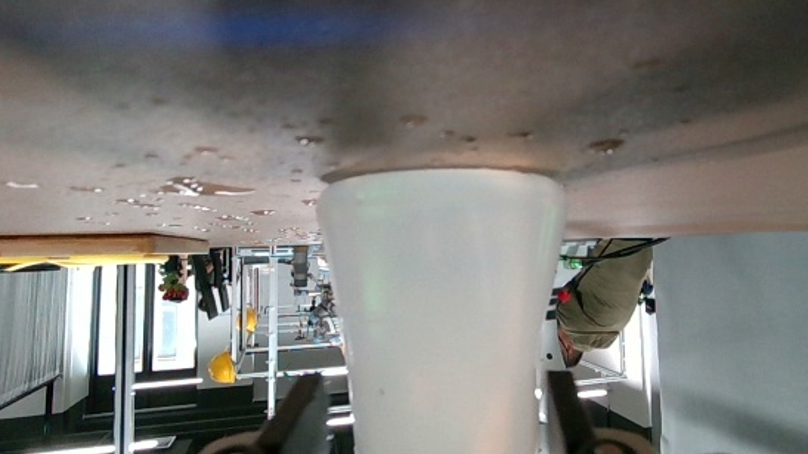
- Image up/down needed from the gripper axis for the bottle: up
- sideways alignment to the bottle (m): right by 0.003
